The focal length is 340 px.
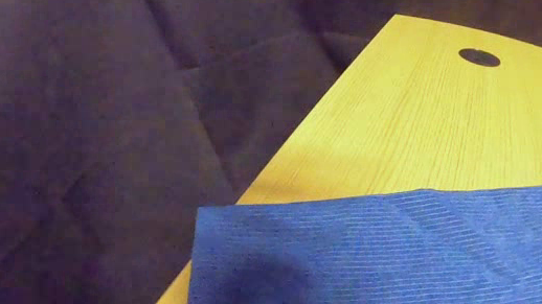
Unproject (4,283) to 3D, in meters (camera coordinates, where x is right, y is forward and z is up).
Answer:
(-0.307, 0.263, -0.154)

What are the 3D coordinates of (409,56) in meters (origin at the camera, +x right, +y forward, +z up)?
(0.170, 0.377, 0.140)

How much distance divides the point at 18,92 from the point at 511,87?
543mm

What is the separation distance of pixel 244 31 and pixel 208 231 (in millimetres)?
399

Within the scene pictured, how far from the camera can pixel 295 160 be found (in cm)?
24.8

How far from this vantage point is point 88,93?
33.5 cm

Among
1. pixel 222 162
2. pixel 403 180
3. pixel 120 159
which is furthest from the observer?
pixel 222 162

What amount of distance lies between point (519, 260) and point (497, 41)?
43.4 centimetres

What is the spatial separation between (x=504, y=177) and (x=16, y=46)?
46.6cm

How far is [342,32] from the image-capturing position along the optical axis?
590mm

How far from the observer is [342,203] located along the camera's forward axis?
19.9cm

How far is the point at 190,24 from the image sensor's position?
416 millimetres

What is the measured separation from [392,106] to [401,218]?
148mm

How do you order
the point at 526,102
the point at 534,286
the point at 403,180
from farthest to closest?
the point at 526,102 → the point at 403,180 → the point at 534,286

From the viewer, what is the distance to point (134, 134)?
39.4 centimetres

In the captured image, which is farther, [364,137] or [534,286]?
[364,137]

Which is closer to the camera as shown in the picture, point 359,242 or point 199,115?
point 359,242

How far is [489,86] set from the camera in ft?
1.050

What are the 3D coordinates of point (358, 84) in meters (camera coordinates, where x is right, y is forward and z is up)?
(0.088, 0.329, 0.081)

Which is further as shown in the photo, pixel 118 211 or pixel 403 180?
pixel 118 211

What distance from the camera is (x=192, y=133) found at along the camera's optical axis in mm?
466

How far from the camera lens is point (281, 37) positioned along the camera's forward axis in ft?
1.789

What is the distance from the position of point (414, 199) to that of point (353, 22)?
18.82 inches
